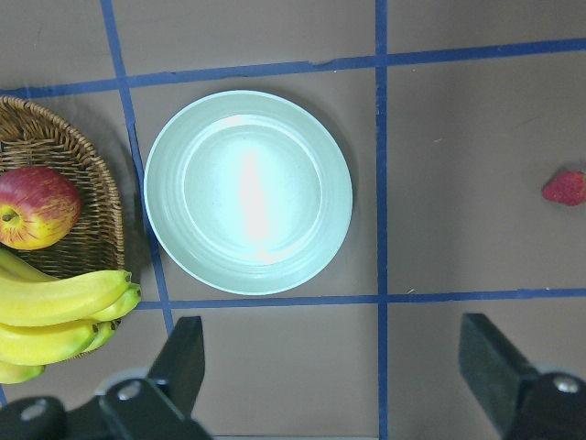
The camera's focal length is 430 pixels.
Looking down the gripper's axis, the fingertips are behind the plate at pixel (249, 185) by 10 inches.
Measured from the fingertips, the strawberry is 13 inches away.
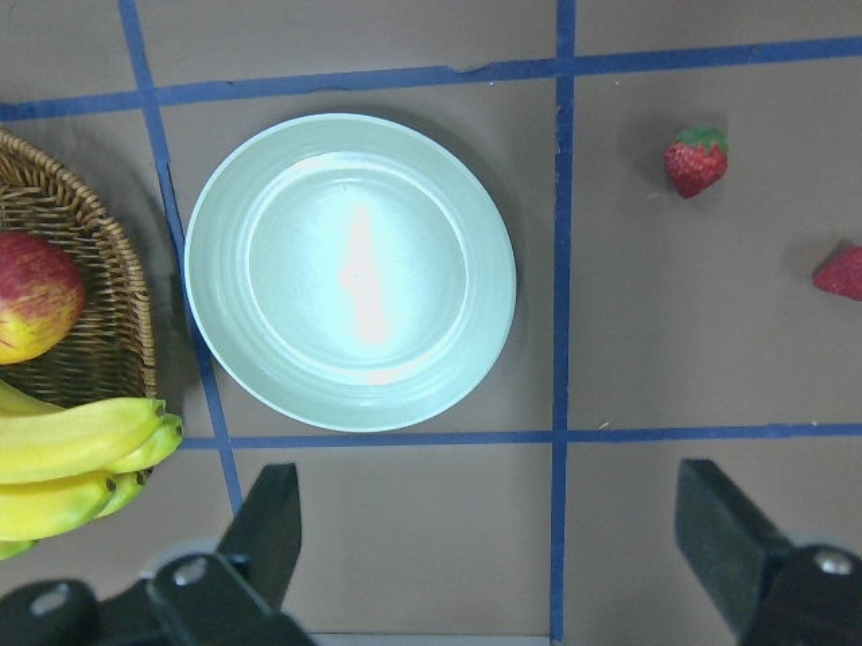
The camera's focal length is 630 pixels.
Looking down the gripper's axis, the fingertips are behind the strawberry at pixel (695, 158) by 8 inches.
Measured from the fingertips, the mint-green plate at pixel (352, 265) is 10 inches away.
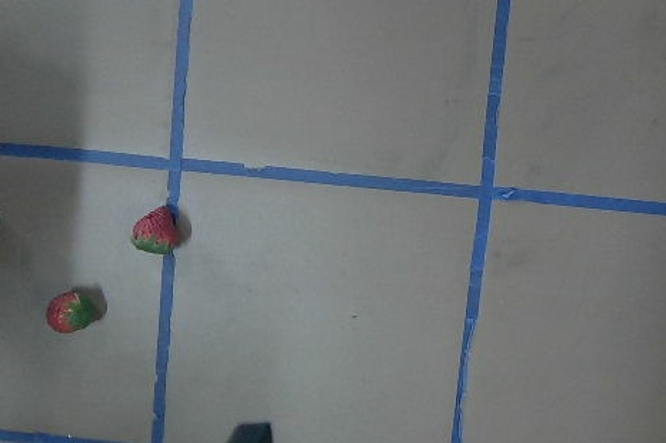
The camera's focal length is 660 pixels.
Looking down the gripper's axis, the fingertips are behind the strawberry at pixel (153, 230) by 13 inches.
